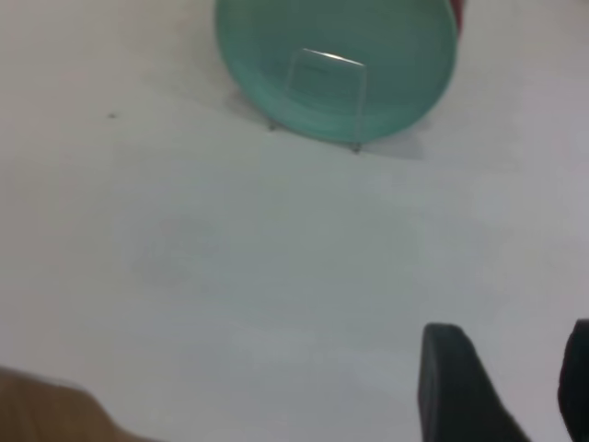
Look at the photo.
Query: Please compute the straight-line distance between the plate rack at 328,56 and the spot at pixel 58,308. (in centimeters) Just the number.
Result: 32.1
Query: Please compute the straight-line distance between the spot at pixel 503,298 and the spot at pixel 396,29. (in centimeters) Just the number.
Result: 25.0
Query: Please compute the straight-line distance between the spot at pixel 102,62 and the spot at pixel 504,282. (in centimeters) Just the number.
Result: 44.0
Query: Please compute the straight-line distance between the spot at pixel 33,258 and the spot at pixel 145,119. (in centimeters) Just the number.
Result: 16.8
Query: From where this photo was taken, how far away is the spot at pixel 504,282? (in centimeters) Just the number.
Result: 48.3
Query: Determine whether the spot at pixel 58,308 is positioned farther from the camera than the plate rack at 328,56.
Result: no
